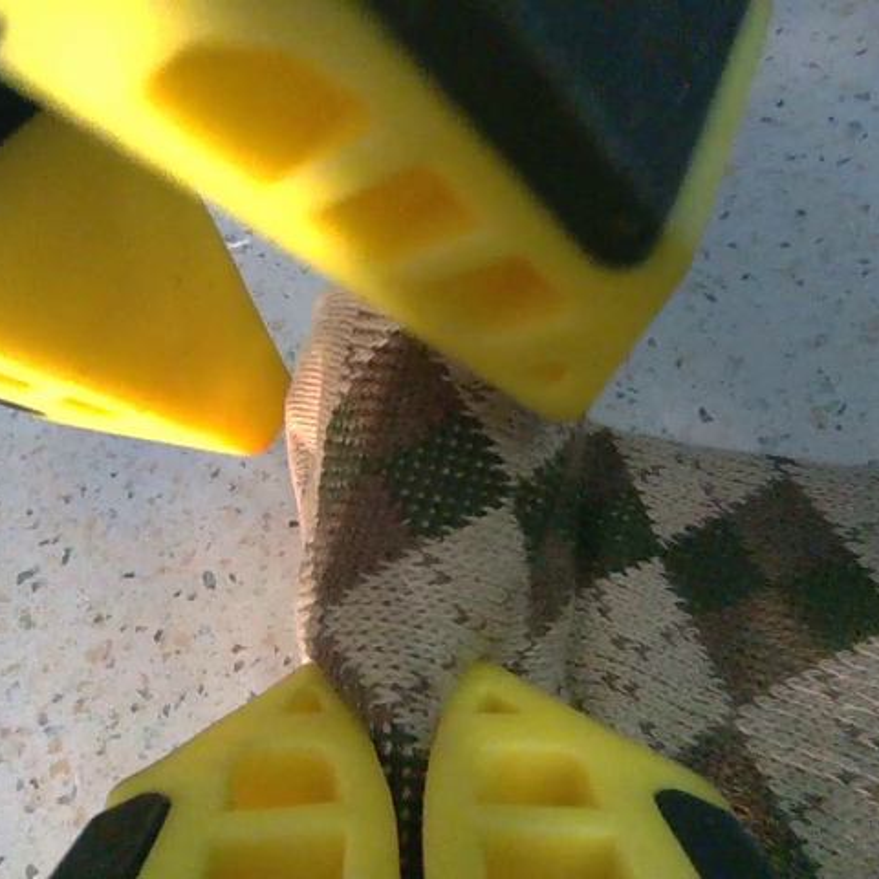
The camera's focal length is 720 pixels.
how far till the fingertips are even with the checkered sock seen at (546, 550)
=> 1.6 centimeters
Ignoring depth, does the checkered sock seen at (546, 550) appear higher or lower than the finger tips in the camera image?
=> higher
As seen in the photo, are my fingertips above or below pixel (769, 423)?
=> below
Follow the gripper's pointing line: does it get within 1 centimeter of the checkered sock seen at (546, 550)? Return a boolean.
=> false
